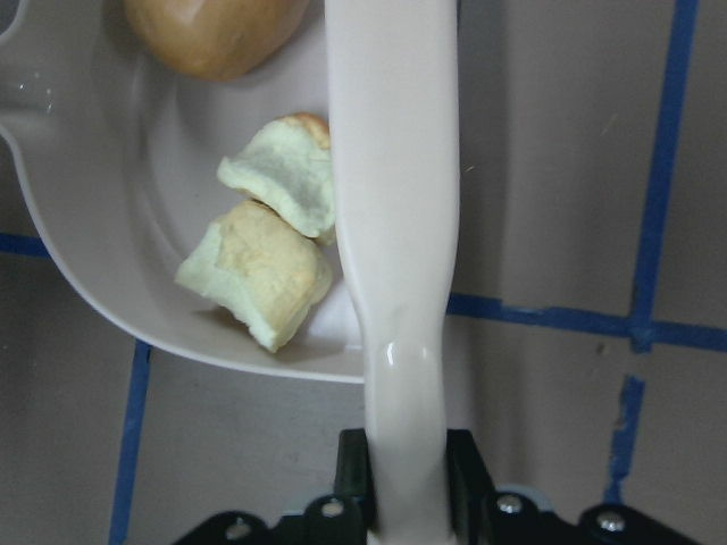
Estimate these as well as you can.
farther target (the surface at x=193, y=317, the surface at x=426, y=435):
surface at x=193, y=317
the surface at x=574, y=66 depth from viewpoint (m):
0.250
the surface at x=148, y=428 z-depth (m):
0.277
